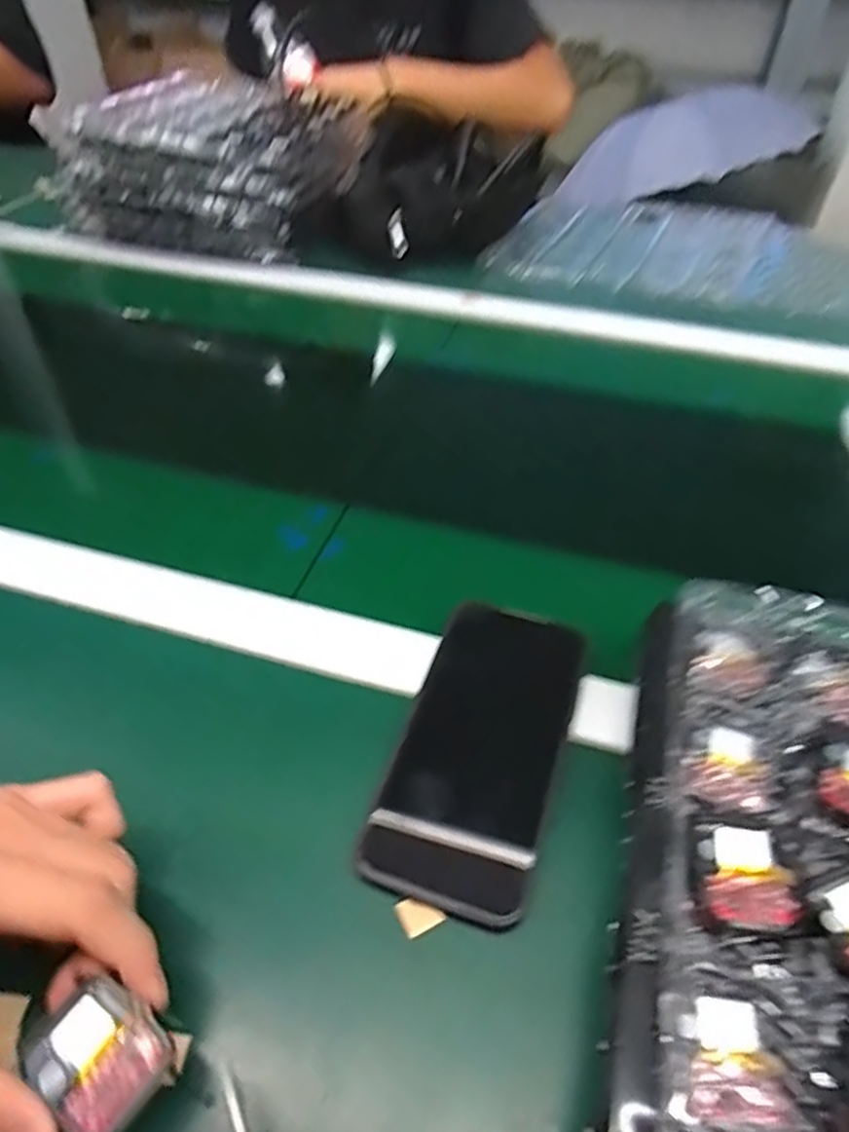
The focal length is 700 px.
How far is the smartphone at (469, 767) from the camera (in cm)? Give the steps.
Edges: (514, 613), (432, 906)
Actual span across the line of sight ≈ 15.0 cm
Span in the image = √((514 - 432)² + (906 - 613)²) = 304 px
Distance from the camera = focal length · actual span / span in the image = 700 · 15.0 / 304 = 34.5 cm
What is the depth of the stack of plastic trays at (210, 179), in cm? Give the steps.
Edges: (51, 141), (353, 184)
Actual span across the line of sight ≈ 36.5 cm
Span in the image = √((353 - 51)² + (184 - 141)²) = 305 px
Distance from the camera = focal length · actual span / span in the image = 700 · 36.5 / 305 = 83.8 cm
